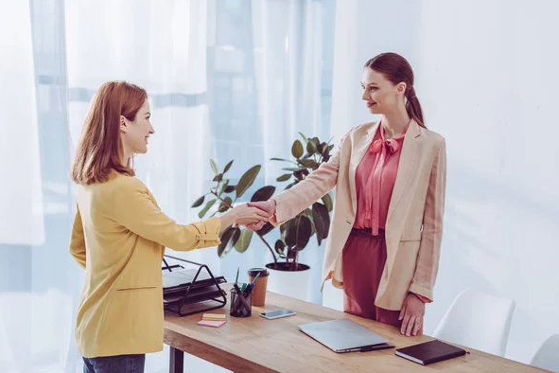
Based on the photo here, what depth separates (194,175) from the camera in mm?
3521

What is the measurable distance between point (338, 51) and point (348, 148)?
1.90 meters

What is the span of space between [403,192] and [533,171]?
1.33m

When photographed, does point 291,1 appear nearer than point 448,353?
No

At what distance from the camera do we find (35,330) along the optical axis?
2.97 metres

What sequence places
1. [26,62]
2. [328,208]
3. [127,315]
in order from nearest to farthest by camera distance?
[127,315] → [26,62] → [328,208]

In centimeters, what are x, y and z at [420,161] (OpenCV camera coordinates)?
(47, -8, 213)

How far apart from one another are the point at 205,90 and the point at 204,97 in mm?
38

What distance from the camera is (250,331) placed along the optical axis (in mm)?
1932

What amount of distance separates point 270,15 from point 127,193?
236 cm

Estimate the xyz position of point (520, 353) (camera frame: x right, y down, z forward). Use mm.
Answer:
(1226, 848, 3221)

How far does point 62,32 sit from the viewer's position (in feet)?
9.46

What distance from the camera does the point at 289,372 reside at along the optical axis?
1634mm

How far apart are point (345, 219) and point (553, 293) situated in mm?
1477

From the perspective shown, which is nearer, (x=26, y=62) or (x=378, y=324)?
(x=378, y=324)

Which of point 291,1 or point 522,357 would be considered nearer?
point 522,357

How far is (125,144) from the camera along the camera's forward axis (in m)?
1.87

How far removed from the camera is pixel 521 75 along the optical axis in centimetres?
317

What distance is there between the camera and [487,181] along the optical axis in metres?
3.33

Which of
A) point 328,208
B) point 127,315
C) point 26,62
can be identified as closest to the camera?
point 127,315

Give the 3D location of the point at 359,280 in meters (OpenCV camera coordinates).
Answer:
(0.28, 0.33, 2.24)

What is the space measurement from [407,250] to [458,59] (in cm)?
168

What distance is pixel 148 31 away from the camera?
3.20 metres
